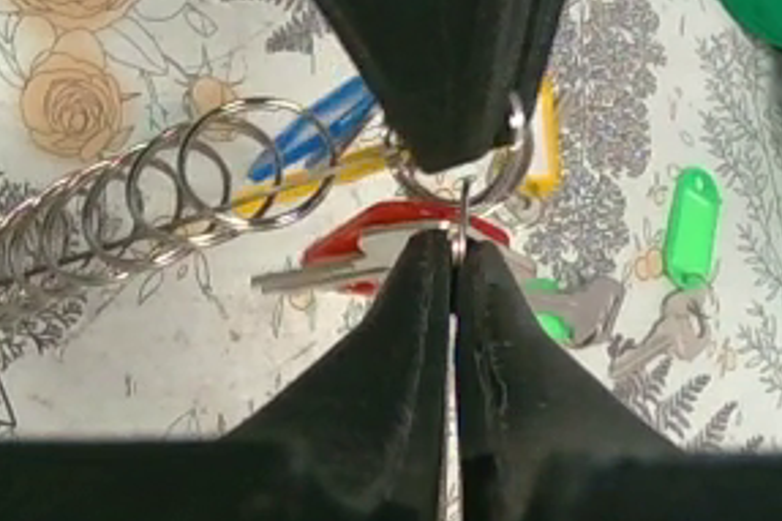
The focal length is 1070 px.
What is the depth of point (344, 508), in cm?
4.2
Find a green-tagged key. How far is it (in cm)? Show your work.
Position in the image: (687, 249)
Endpoints: (682, 288), (701, 169)
Apparent size = √((701 - 682)² + (288 - 169)²) = 121 px
Real size ≈ 4.7 cm
Depth = focal length × real size / apparent size = 1070 × 4.7 / 121 = 41.6 cm
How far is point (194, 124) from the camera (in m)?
0.263
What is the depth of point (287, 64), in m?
0.313
